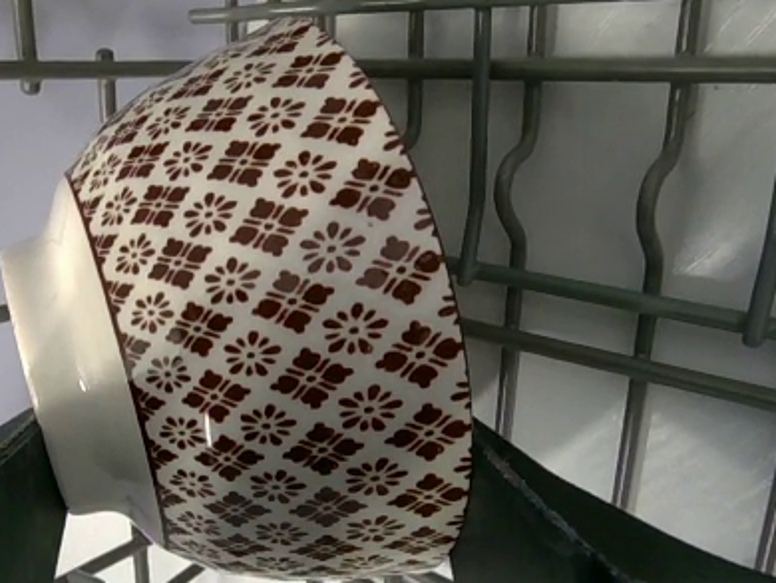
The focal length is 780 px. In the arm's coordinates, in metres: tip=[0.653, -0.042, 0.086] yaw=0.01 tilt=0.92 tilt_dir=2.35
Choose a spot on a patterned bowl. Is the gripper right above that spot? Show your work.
Patterned bowl: pixel (231, 303)
Spot straight below the gripper: (262, 425)
Offset right in the image ≈ 0.023 m, after correcting for the viewing angle (in raw pixels, the point is left of the landing spot)
Offset up in the image ≈ 0.034 m
Image right, in the arm's axes = (cos(yaw), sin(yaw)) = (cos(0.01), sin(0.01)) = (1.000, 0.010)
Image up, in the arm's axes = (-sin(yaw), cos(yaw)) = (-0.010, 1.000)
Move = offset right * image right + offset up * image up = 0.023 * (1.000, 0.010) + 0.034 * (-0.010, 1.000) = (0.023, 0.034) m
Goal = tip + move = (0.653, -0.042) + (0.023, 0.034) = (0.676, -0.008) m
Length of the move = sqrt(0.023^2 + 0.034^2) = 0.041 m
Lined up (within 0.02 m)? 0.041 >= 0.02, so no
